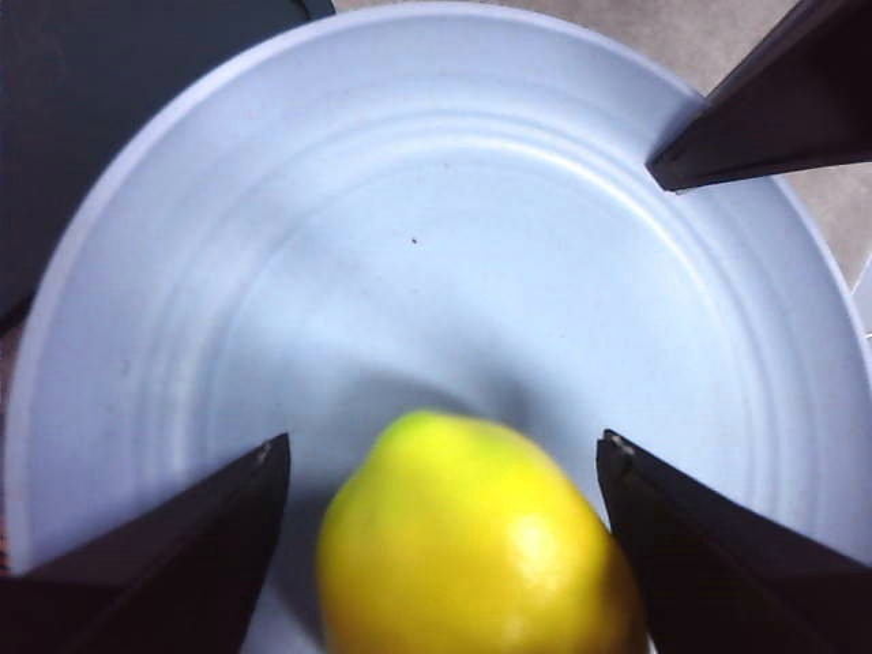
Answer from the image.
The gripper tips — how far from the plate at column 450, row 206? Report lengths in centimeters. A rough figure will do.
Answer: Around 7 centimeters, I'd say.
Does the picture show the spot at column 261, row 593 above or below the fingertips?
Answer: In the picture, the spot at column 261, row 593 is below the fingertips.
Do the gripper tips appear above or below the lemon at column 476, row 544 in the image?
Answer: The gripper tips appear above the lemon at column 476, row 544 in the image.
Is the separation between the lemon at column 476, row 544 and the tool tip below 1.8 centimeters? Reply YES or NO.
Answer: NO
